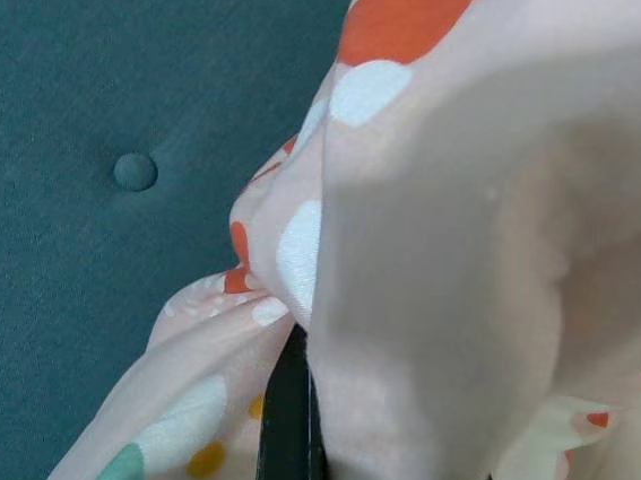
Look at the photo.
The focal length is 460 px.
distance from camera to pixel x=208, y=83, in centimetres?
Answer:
23.5
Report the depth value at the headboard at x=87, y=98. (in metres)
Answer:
0.213
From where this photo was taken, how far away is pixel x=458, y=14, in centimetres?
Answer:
6.9
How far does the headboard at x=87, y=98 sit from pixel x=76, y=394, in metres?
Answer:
0.165
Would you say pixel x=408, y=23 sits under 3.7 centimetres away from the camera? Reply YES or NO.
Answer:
NO
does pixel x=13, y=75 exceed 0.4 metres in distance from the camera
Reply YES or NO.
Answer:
NO
